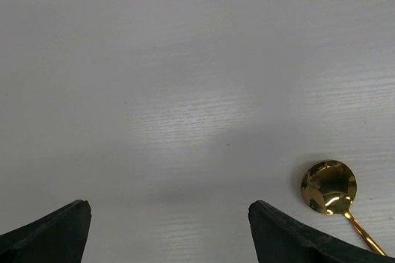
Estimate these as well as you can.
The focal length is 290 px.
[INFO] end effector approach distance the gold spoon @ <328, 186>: 38 millimetres.
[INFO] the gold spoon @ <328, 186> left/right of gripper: Right.
